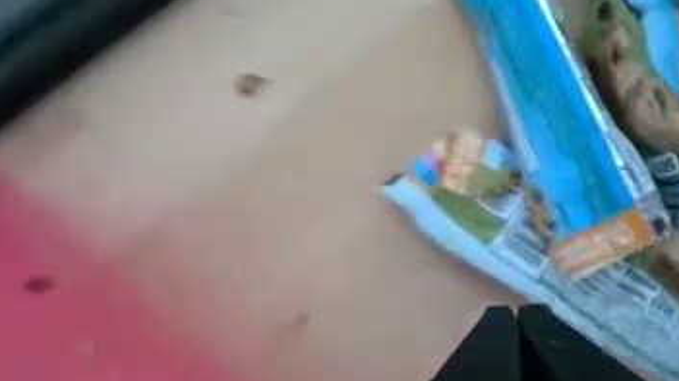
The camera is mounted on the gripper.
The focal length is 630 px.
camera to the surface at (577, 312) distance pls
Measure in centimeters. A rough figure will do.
18

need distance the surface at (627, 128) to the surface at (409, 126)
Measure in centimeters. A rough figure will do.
7

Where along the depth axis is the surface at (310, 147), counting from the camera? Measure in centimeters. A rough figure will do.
22

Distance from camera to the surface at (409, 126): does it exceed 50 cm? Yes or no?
no

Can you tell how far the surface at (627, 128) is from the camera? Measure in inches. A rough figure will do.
7

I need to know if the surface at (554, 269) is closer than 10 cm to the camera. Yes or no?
no

